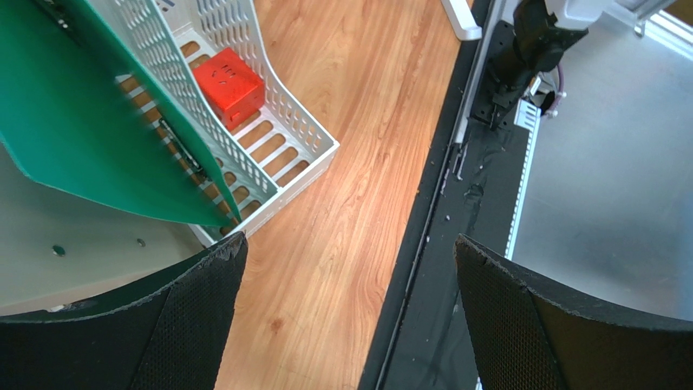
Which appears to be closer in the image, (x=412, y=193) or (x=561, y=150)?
(x=412, y=193)

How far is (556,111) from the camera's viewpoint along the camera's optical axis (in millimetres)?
577

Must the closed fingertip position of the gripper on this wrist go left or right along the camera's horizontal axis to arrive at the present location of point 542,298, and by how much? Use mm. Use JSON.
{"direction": "right", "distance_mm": 46}

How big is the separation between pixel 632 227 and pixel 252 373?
2.005 feet

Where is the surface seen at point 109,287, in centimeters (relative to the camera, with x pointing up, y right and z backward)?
(-5.9, -16.2, -23.2)

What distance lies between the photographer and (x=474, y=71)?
0.559 metres

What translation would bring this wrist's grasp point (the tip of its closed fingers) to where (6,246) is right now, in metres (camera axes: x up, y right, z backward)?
(-0.005, -0.172, -0.025)

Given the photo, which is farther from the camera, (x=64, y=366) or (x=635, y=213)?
(x=635, y=213)

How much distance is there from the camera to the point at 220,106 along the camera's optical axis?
0.384 meters

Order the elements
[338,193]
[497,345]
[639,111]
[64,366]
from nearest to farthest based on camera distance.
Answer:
[64,366] → [497,345] → [338,193] → [639,111]

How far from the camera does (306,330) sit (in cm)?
41.3

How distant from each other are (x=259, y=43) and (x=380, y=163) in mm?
218

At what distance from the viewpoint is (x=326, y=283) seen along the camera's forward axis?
1.417 ft

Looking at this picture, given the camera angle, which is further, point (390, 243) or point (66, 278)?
point (390, 243)

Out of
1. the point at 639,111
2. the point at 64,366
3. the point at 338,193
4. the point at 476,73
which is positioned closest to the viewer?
the point at 64,366

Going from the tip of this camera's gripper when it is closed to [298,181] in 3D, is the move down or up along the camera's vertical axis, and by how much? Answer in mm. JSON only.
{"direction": "up", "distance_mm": 37}

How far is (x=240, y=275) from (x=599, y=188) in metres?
0.618

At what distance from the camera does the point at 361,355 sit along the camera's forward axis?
0.422 meters

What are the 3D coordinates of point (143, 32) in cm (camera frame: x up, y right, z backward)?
(15.6, -19.5, -32.7)

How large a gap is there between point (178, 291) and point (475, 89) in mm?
552

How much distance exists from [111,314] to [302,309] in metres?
0.367

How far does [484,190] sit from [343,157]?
8.37 inches

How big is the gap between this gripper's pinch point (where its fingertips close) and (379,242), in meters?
0.315

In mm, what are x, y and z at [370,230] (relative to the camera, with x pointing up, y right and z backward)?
(-42, 25, -461)

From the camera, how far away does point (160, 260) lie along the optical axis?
11.78 inches

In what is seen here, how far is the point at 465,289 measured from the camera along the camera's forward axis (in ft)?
0.443

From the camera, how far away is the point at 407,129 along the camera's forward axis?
510mm
